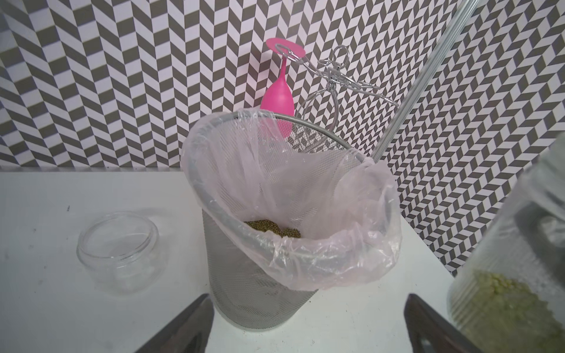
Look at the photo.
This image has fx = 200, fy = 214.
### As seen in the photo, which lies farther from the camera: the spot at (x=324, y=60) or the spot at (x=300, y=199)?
the spot at (x=324, y=60)

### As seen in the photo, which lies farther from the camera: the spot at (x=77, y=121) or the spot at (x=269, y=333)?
the spot at (x=77, y=121)

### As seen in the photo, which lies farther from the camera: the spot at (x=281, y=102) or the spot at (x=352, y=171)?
the spot at (x=281, y=102)

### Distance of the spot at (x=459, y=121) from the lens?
around 59.8 centimeters

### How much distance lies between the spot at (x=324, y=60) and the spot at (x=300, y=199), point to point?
around 34.6 centimeters

